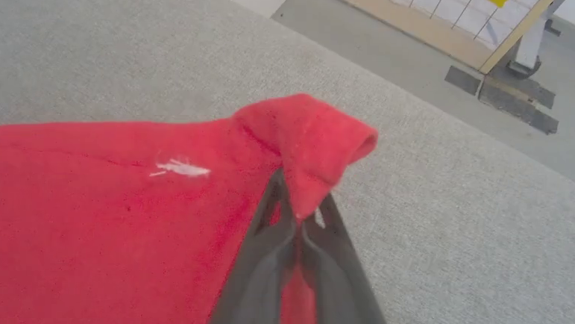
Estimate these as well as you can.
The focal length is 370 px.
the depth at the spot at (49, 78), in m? around 0.281 meters
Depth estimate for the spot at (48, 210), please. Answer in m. around 0.195 meters
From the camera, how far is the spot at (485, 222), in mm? around 278 millimeters
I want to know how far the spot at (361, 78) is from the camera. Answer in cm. around 33.2 centimeters
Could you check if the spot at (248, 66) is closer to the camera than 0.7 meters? yes
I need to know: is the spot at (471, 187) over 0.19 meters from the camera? yes
